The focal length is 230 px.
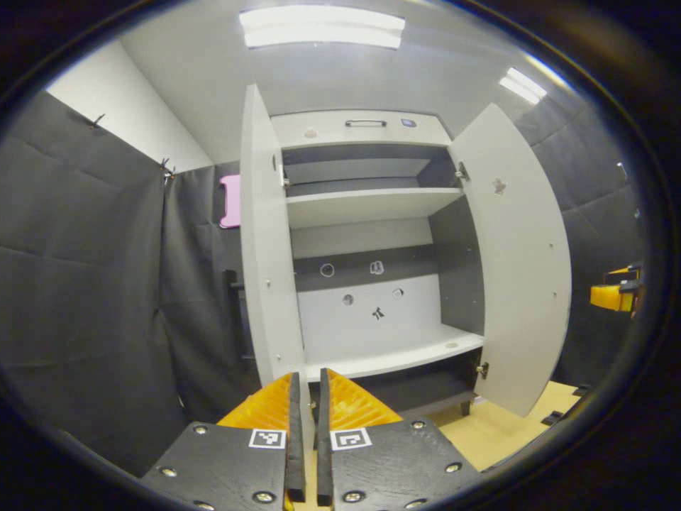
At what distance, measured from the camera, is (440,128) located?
26.02 inches

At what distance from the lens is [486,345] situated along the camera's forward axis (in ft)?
1.716

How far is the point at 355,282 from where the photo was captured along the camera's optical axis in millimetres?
819

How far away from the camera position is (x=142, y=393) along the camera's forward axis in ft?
1.983

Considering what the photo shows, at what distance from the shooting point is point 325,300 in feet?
2.590

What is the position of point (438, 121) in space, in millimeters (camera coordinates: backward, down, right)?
(-666, -567, 395)

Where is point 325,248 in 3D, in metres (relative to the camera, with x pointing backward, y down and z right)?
(-0.816, -0.028, -0.052)

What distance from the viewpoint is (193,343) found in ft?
2.774

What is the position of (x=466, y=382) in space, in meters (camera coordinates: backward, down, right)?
(-0.597, 0.498, 0.473)

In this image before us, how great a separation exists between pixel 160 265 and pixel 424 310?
1.253 m

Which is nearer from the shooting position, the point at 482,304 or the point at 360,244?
the point at 482,304

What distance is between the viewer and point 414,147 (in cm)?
67.1

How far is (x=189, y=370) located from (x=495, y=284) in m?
1.331

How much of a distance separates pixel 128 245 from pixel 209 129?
2316 mm

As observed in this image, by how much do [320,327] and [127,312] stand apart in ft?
3.136

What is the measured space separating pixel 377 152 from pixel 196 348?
1.225 m

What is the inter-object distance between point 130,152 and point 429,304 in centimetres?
196.7

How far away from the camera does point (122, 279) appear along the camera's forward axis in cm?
74.3

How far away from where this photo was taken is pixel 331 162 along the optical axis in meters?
0.721
